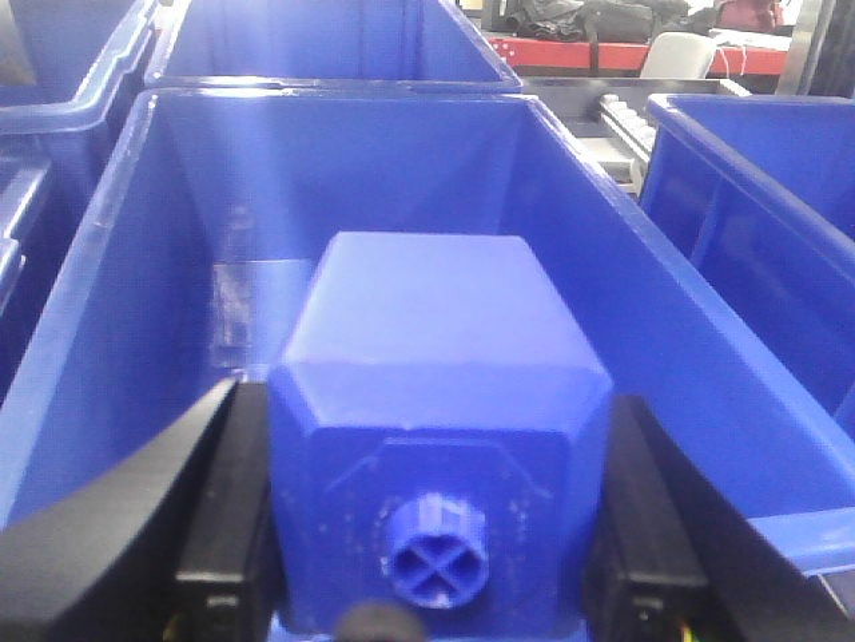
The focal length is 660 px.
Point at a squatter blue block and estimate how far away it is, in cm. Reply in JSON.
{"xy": [441, 387], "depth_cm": 7.9}
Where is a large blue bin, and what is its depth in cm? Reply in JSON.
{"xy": [420, 46], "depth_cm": 96.8}
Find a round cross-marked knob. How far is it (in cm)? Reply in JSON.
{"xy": [437, 569], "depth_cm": 8.0}
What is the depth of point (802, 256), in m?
0.45
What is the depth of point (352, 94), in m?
0.58
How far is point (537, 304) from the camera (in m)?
0.10
